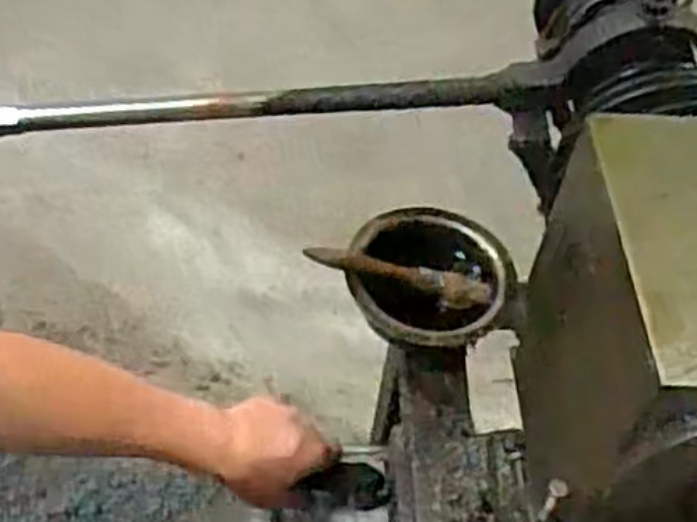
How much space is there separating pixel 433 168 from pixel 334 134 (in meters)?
0.209

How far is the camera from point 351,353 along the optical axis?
157.8 cm

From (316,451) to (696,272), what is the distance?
32.4 centimetres

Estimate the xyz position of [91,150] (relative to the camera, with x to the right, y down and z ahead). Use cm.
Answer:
(-54.1, -23.4, 193.1)

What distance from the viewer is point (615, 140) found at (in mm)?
491

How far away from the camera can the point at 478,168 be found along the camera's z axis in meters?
1.786

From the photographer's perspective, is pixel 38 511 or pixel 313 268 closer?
pixel 38 511

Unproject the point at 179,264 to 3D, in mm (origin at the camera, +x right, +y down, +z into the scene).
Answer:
(-322, 7, 1755)

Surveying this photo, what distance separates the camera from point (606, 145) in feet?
1.614

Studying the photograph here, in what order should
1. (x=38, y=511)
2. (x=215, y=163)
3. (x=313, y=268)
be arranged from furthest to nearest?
(x=215, y=163) > (x=313, y=268) > (x=38, y=511)

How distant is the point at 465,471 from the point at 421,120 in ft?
3.785

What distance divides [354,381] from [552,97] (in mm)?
981

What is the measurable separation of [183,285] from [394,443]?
105.8cm

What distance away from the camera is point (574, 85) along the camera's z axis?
2.046 feet

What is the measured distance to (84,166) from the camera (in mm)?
1908

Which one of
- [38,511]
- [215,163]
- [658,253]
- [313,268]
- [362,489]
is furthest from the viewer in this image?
[215,163]

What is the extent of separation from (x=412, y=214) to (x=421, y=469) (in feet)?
0.684

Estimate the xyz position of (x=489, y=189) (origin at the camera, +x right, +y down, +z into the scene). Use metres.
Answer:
(0.274, -0.140, 1.805)

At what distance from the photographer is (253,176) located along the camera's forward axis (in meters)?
1.919

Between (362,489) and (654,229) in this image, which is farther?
(362,489)

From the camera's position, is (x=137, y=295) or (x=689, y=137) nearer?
(x=689, y=137)

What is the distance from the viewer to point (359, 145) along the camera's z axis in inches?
73.27

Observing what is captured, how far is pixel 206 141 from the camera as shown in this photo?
185.7 cm
